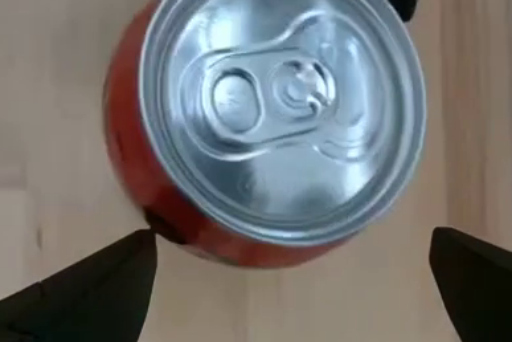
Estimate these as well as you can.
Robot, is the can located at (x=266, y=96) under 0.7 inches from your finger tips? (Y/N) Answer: N
